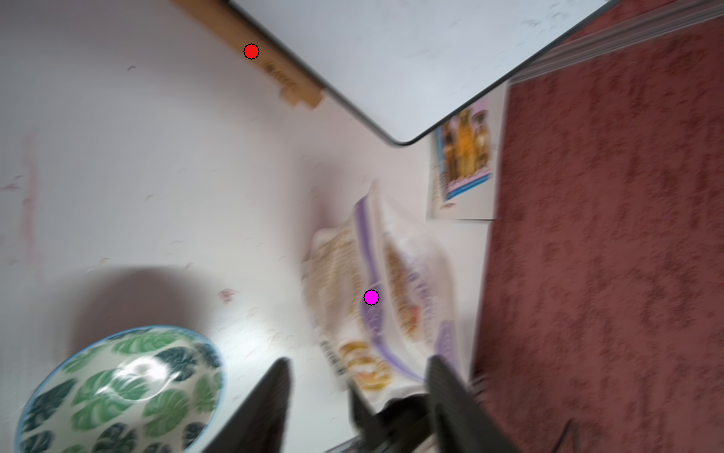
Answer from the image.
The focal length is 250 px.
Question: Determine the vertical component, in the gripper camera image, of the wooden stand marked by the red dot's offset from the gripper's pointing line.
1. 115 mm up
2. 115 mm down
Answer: 1

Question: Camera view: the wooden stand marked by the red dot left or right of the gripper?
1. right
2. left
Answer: 2

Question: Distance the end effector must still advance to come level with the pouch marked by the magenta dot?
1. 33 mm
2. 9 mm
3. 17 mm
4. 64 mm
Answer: 4

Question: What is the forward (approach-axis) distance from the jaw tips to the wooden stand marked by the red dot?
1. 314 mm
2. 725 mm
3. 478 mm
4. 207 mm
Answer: 4

